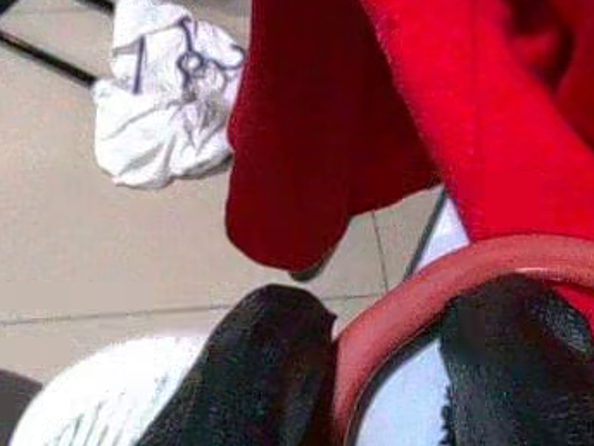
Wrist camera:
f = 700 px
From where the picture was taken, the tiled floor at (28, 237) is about 95 centimetres away.
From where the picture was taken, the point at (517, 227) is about 11 centimetres away.
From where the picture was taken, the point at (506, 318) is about 8 centimetres away.
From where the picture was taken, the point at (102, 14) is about 117 centimetres away.
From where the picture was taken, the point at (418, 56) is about 14 centimetres away.
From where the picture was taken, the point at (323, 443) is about 9 centimetres away.
